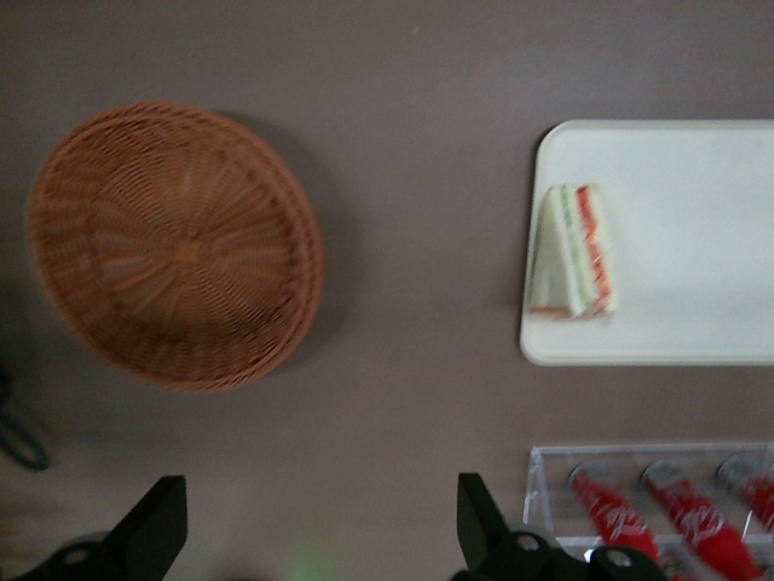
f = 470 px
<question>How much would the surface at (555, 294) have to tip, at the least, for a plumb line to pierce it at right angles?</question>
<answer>Roughly 88 deg</answer>
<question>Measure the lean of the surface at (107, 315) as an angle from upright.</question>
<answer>Roughly 38 deg</answer>
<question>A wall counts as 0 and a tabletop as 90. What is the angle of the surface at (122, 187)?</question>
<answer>Roughly 89 deg</answer>
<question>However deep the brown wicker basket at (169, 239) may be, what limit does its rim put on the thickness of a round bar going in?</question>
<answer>Roughly 274 mm</answer>
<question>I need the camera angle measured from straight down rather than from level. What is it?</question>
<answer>Roughly 18 deg</answer>
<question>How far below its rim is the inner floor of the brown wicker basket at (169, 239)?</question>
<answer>Roughly 46 mm</answer>
